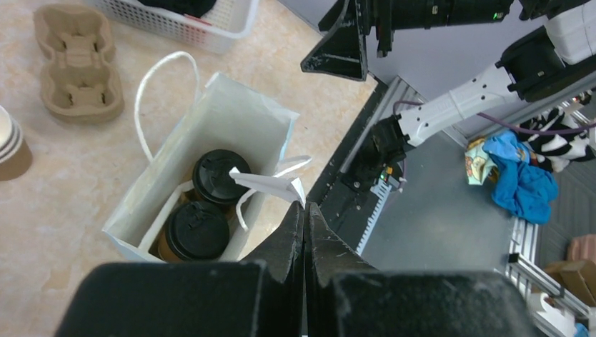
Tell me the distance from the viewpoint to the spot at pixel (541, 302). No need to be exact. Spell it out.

Seventy-four centimetres.

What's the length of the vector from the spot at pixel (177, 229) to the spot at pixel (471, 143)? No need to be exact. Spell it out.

Eighty-three centimetres.

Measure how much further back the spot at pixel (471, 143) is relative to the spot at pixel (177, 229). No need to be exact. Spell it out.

Forty-eight centimetres.

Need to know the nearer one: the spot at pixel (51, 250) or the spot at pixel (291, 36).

The spot at pixel (51, 250).

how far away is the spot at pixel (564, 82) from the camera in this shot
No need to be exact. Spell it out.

Forty-five centimetres.

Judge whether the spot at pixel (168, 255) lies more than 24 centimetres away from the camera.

Yes.

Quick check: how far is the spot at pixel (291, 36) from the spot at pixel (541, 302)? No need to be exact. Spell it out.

Ninety-two centimetres.

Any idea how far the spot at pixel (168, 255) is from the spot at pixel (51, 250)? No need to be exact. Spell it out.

Twenty centimetres.

